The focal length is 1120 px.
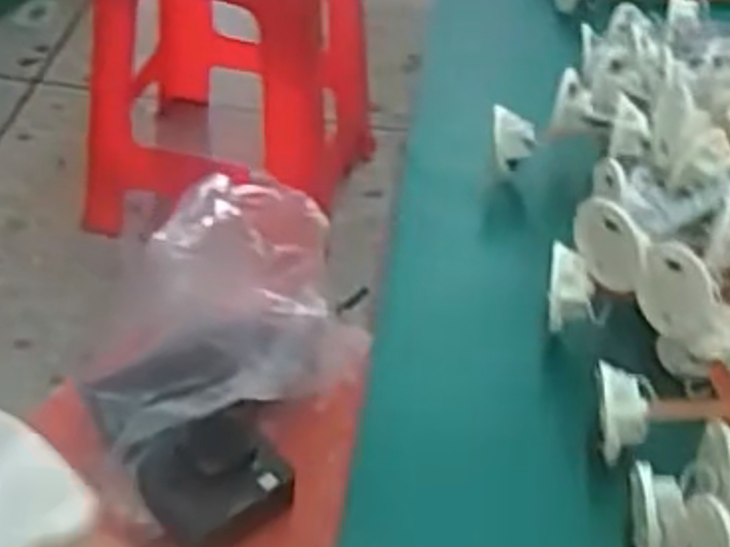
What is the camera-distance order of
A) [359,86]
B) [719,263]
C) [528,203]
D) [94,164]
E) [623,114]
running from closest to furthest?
[719,263] < [623,114] < [528,203] < [94,164] < [359,86]

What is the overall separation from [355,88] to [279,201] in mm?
1005

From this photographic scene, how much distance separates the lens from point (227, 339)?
756 mm

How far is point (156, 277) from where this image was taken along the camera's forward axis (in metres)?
0.794

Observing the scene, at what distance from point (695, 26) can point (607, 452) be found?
0.291m

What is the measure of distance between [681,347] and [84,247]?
1313 millimetres

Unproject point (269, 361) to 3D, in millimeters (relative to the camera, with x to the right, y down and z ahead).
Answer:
(-63, 58, 753)

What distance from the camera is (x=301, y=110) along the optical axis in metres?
1.869

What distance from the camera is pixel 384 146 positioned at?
1943 millimetres

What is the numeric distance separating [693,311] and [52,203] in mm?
1459

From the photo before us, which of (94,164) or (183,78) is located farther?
(183,78)

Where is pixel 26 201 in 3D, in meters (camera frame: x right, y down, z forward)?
(-0.532, -0.114, 1.779)

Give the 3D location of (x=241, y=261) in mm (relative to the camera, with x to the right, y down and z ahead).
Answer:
(-87, -9, 799)

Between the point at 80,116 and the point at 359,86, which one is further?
the point at 80,116

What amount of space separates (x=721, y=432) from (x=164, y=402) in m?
0.433

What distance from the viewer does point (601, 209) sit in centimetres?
45.0

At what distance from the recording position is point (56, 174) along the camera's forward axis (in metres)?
1.828

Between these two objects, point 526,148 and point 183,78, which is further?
point 183,78

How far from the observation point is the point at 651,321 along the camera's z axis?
0.463m

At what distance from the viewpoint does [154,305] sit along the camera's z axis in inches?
32.11

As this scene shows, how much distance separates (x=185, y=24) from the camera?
5.796 feet

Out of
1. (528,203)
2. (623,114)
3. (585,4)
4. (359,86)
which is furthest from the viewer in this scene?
(359,86)

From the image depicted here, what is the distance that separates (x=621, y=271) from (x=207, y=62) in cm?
144.9
